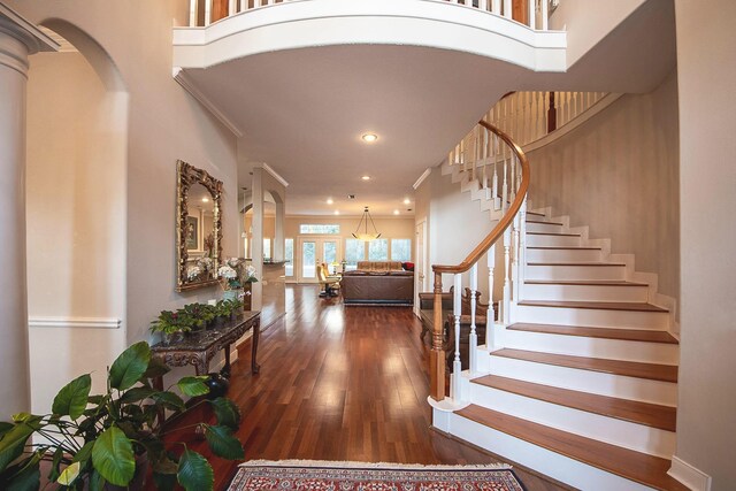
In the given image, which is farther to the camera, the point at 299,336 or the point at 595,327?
the point at 299,336

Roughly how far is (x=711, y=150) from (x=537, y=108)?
355cm

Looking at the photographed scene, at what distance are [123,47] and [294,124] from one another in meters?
1.58

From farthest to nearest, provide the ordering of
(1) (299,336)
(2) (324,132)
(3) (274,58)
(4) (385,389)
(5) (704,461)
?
1. (1) (299,336)
2. (2) (324,132)
3. (4) (385,389)
4. (3) (274,58)
5. (5) (704,461)

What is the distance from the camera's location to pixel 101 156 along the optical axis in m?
1.91

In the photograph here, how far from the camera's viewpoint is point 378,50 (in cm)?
208

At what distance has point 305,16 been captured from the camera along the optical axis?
206 cm

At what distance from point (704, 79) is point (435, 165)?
3628 mm

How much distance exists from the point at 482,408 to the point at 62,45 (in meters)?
3.66

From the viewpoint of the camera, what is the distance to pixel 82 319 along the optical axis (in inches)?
74.5

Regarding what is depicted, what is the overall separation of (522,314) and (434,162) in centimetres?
296

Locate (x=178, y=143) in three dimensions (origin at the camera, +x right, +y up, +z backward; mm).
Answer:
(-1498, 810, -2418)

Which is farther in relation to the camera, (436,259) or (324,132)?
(436,259)

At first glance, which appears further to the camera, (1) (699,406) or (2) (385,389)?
(2) (385,389)

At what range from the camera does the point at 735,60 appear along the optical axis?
4.24 ft

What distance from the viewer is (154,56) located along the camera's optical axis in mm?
2156

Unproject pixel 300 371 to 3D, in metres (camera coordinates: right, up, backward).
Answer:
(-0.71, -1.34, -3.23)

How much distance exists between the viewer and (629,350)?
2.11m

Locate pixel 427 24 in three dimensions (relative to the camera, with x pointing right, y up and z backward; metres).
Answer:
(0.40, 1.48, -2.04)

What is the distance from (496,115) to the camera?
16.3 ft

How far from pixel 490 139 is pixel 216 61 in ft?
12.0

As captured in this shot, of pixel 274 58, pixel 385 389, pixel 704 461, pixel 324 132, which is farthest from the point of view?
pixel 324 132

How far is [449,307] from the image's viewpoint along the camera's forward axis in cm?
424
